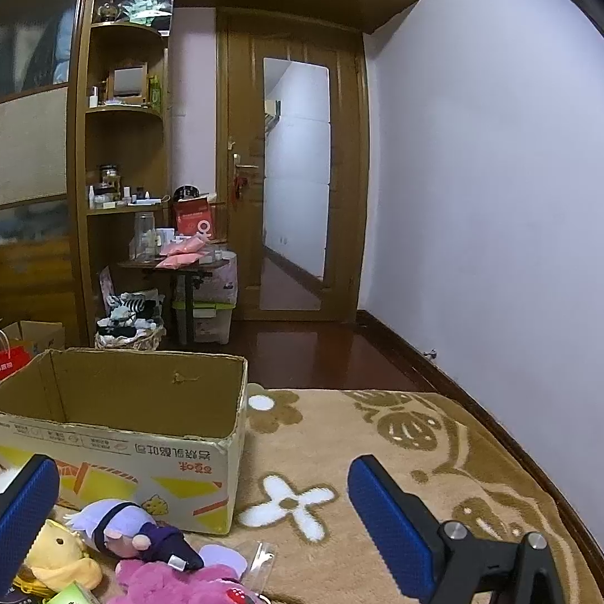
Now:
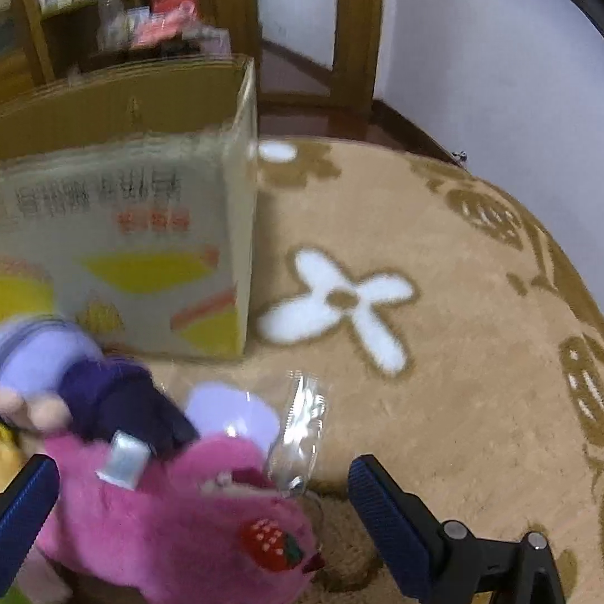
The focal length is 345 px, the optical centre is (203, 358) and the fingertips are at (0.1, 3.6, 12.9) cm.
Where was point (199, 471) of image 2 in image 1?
[206, 577]
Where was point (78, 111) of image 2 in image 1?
[140, 370]
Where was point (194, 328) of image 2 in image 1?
[205, 516]
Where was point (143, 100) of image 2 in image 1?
[183, 373]
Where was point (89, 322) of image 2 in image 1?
[148, 508]
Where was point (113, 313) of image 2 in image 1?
[164, 505]
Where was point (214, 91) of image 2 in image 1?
[226, 379]
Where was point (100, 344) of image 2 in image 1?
[154, 519]
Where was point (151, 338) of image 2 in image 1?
[181, 520]
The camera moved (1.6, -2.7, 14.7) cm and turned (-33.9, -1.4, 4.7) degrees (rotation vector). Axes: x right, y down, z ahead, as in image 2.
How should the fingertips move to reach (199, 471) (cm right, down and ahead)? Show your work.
Same point in image 1: (206, 577)
Lens distortion: too large to triangulate
Estimated depth ≈ 11.3 cm
Right of the camera ≈ -0.2 cm
Down from the camera ≈ 3.9 cm
From the fingertips = (right, down, depth) - fingertips = (-0.2, 3.9, 11.3) - (0.1, 3.6, 12.9) = (-0.3, 0.3, -1.6) cm
Between the fingers? yes
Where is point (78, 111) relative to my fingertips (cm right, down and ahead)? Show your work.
Same point in image 1: (140, 370)
Lens distortion: too large to triangulate
Estimated depth ≈ 17.9 cm
Right of the camera ≈ -8.6 cm
Down from the camera ≈ -17.0 cm
From the fingertips = (right, down, depth) - fingertips = (-8.6, -17.0, 17.9) - (0.1, 3.6, 12.9) = (-8.7, -20.6, 5.0) cm
Between the fingers? no
